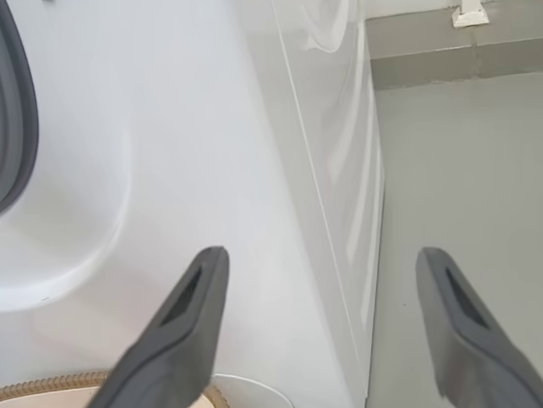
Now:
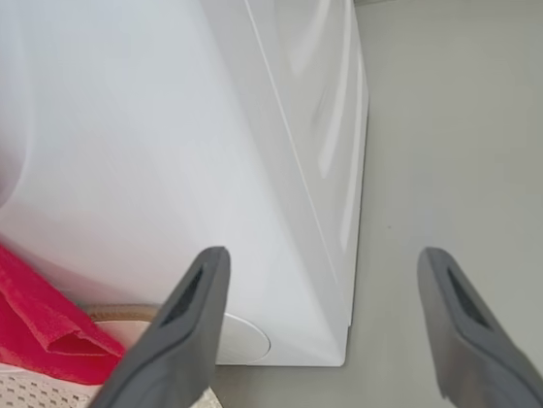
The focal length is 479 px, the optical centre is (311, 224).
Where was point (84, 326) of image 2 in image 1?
hidden
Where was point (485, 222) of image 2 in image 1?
[493, 303]
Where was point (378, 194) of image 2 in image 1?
[394, 270]
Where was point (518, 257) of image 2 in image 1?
[524, 338]
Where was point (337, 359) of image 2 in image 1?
out of view
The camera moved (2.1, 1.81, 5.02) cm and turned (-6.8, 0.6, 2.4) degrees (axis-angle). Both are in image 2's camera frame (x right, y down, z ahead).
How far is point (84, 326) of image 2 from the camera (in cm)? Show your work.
Same point in image 1: hidden, so can't triangulate
Estimated depth ~ 34.6 cm
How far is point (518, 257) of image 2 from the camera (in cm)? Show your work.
Same point in image 1: (524, 338)
Lens distortion: small
Corrected for the turn = (524, 338) rotated by (6.8, -0.6, -2.4) degrees = (517, 270)
Parallax in y = 270 - 257 = 13 px
Pixels from centre = 270 - 224 = 46 px
Depth = (focal length * move down - pixels from centre * move ahead) / parallax = (479 * 1.81 - 46 * 5.02) / 13 = (866.99 - 230.92) / 13 = 636.07 / 13 = 48.9 cm
